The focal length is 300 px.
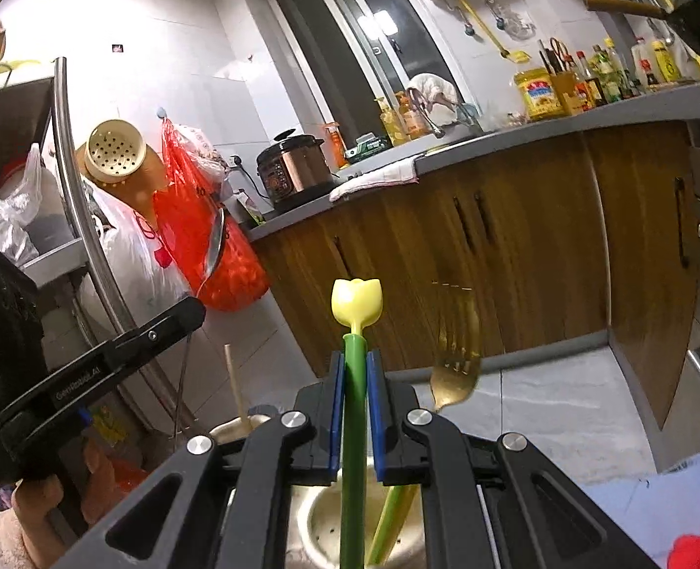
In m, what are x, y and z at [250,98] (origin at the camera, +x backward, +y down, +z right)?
(-1.304, -0.970, -0.521)

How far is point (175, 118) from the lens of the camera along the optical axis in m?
0.89

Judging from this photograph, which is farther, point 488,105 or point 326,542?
point 488,105

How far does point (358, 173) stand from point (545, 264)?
2.847 feet

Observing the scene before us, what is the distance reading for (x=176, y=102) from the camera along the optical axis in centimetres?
89.9

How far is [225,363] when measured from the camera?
0.91 meters

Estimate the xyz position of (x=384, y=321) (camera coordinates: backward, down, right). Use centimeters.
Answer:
(-106.2, 13.1, 12.3)

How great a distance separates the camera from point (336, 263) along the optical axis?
3.383 ft

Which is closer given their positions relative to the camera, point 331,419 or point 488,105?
point 331,419

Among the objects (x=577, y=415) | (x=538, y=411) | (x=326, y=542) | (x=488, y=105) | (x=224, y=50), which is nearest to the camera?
(x=326, y=542)

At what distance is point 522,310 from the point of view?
0.86 m

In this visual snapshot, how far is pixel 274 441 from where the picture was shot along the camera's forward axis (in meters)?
0.07

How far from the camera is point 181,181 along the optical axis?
82.8cm

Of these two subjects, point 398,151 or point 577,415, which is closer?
point 577,415

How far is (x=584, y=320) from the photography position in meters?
0.78

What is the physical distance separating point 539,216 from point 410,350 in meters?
0.64

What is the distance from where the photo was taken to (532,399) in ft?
2.65

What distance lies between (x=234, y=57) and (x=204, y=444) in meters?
1.84

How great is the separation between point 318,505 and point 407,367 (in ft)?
3.36

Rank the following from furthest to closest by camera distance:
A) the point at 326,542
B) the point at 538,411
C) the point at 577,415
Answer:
1. the point at 538,411
2. the point at 577,415
3. the point at 326,542

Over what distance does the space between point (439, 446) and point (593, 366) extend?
1.10 m

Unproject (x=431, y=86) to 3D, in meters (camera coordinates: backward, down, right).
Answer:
(-0.958, -0.766, 0.312)

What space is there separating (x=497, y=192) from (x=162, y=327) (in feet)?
2.77
